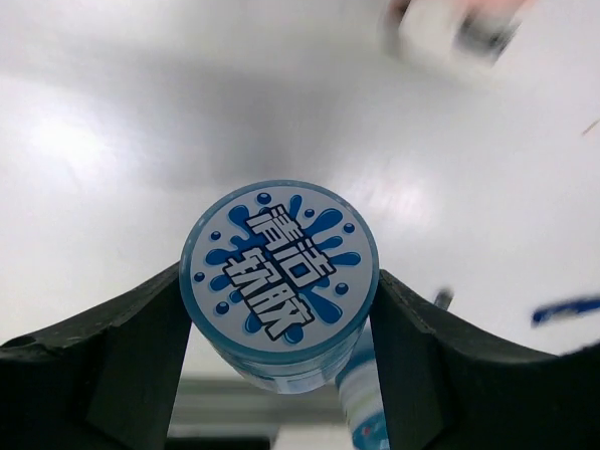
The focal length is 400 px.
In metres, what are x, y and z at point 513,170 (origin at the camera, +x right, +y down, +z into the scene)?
(0.134, -0.034, 0.247)

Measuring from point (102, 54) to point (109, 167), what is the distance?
5.5 cm

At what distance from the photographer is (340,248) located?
0.406 ft

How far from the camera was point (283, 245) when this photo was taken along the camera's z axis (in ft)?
0.41

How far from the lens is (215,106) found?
0.19 meters

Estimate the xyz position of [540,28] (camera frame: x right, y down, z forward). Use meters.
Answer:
(0.122, -0.100, 0.201)

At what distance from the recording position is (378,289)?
0.410ft

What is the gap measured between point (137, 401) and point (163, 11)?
0.506ft

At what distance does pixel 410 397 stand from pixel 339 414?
0.32m

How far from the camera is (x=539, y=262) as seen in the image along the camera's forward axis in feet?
0.98

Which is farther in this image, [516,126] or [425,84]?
[516,126]

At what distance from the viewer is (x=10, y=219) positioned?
20.8 centimetres

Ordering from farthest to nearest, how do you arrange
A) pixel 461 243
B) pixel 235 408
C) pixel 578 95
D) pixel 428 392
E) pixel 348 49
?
pixel 235 408
pixel 461 243
pixel 578 95
pixel 348 49
pixel 428 392

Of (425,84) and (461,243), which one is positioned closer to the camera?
(425,84)

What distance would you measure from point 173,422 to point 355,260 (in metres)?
0.30

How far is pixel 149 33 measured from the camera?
17.2 cm

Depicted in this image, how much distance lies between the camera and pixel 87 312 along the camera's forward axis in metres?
0.09

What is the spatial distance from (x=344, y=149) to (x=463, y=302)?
6.84 inches

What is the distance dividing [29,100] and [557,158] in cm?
29.4

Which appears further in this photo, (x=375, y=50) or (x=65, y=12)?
(x=375, y=50)

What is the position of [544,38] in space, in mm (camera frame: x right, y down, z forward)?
(126, -96, 204)

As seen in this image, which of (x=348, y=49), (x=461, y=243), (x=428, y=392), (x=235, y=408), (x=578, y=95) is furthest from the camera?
(x=235, y=408)

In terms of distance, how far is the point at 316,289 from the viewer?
115 mm
